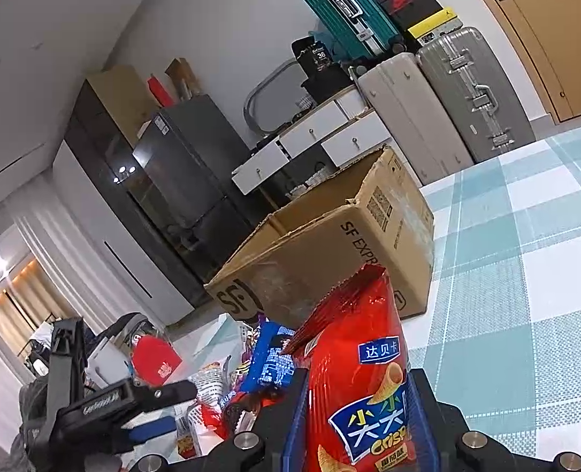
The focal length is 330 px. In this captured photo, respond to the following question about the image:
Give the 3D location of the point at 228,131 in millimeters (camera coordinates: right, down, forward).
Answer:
(-585, -946, 2847)

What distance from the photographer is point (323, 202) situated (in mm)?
444

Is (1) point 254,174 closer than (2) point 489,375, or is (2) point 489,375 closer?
(2) point 489,375

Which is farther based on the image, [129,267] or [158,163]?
[129,267]

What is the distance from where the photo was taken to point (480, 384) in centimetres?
16.0

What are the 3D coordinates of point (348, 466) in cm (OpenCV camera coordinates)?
(1.6, 7.4, 8.6)

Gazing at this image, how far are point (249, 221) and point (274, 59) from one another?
139.3cm

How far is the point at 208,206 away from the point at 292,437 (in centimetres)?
269.6

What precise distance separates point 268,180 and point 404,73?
1.296 m

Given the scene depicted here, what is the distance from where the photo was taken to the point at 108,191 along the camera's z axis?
10.207 feet

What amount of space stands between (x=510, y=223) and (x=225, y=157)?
8.556 ft

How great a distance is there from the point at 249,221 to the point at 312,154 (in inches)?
27.75

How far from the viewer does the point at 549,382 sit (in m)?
0.125

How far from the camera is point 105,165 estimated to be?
2.979 metres

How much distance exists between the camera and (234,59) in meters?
2.618

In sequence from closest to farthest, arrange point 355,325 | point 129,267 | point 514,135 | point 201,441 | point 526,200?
point 355,325 → point 201,441 → point 526,200 → point 514,135 → point 129,267

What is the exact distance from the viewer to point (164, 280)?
3.356m

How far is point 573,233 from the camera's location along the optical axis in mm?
202

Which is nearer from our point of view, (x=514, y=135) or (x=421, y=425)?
(x=421, y=425)

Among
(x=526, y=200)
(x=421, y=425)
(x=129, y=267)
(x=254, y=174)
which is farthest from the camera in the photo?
(x=129, y=267)

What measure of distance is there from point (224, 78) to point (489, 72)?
2159 millimetres

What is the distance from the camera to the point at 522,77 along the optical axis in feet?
6.034

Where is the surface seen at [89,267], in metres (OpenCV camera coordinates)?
(-2.390, 0.231, 3.346)
